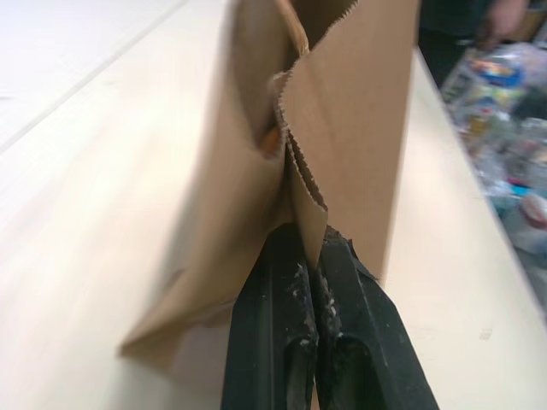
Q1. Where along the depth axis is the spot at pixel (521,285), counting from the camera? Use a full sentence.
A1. The spot at pixel (521,285) sits 0.241 m from the camera.

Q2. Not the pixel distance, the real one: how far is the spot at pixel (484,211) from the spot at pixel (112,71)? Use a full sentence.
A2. The real-world distance between the spot at pixel (484,211) and the spot at pixel (112,71) is approximately 0.375 m.

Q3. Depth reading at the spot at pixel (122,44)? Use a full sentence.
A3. The spot at pixel (122,44) lies at roughly 0.385 m from the camera.

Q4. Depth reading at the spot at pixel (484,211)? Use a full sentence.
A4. The camera is separated from the spot at pixel (484,211) by 0.289 m.

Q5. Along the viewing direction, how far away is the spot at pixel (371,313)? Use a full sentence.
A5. From the lens, the spot at pixel (371,313) is about 0.061 m away.

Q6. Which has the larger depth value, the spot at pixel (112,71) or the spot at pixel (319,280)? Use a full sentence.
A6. Of the spot at pixel (112,71) and the spot at pixel (319,280), the one with the larger depth is the spot at pixel (112,71).

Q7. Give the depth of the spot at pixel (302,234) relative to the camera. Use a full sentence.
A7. Seen from the camera, the spot at pixel (302,234) lies at a depth of 0.073 m.

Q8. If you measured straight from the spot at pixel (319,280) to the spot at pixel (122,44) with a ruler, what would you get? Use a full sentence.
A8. The straight-line distance between the spot at pixel (319,280) and the spot at pixel (122,44) is 0.419 m.

